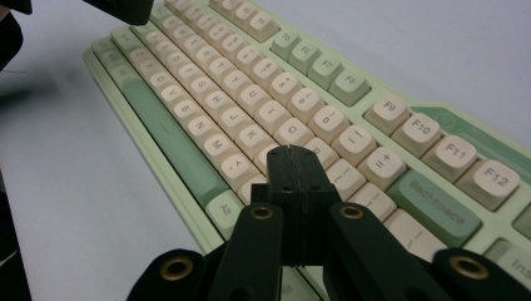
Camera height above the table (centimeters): 16
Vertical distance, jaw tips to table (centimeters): 6
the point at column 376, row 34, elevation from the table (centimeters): 0
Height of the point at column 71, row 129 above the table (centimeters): 0
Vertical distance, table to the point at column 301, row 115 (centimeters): 3
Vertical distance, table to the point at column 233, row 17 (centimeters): 3
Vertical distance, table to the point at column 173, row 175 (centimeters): 2
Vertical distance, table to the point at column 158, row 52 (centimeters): 3
